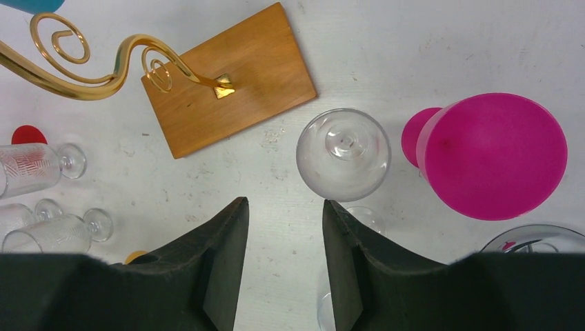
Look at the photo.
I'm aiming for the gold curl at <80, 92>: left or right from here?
left
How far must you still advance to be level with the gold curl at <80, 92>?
2.5 in
